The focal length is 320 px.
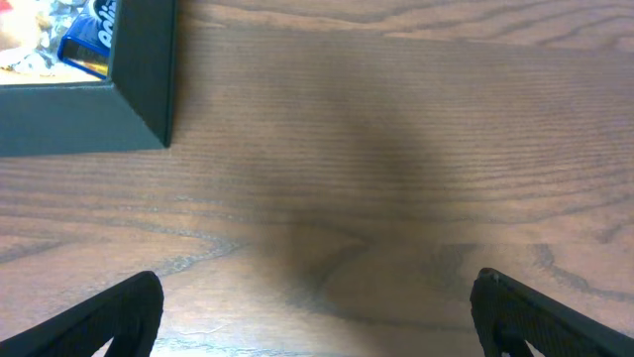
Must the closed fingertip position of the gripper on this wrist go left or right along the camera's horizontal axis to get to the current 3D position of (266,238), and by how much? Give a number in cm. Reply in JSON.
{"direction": "left", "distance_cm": 3.1}

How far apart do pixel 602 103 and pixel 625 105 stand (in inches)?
0.81

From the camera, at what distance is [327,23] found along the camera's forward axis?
28.1cm

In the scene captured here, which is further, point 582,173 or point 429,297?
point 582,173

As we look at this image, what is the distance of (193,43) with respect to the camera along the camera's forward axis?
0.856 ft

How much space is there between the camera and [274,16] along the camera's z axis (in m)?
0.28

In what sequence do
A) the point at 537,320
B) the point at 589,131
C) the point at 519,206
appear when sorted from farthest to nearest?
1. the point at 589,131
2. the point at 519,206
3. the point at 537,320

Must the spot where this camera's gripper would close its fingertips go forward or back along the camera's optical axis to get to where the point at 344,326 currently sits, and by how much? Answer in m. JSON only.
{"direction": "forward", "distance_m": 0.106}

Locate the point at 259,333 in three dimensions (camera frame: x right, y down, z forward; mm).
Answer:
(-34, 95, 195)

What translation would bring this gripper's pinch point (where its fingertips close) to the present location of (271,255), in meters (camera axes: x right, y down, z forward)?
(-0.027, 0.016, 0.116)

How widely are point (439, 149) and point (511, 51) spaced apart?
0.426 feet

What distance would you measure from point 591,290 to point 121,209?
0.33 metres

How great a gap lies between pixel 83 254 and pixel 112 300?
162mm

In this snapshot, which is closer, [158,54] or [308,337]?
[308,337]

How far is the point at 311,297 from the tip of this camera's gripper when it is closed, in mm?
117

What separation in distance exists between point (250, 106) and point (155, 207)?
0.10 m

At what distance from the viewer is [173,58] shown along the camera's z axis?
0.828ft

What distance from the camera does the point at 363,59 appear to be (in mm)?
270

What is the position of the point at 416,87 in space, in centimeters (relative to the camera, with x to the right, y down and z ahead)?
(8.5, -7.4, 26.6)

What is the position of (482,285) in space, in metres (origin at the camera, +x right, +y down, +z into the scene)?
(0.047, 0.030, 0.089)

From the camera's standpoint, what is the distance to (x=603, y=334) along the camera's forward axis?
0.199ft

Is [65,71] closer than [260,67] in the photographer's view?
Yes

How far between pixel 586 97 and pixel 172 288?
0.36m

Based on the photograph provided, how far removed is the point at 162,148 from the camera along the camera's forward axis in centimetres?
22.6

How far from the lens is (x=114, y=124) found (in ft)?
0.62

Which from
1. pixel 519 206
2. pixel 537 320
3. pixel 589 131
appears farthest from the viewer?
pixel 589 131

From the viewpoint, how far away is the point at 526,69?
28.3cm
